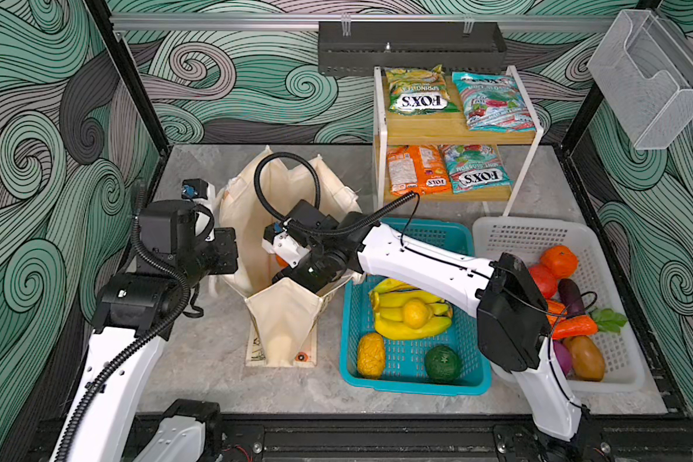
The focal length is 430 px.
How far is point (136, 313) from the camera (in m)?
0.460
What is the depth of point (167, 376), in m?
0.833
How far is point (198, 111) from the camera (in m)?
1.190
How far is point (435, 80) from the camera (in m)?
0.837
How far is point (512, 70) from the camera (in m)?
0.887
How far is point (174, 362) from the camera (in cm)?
85.2
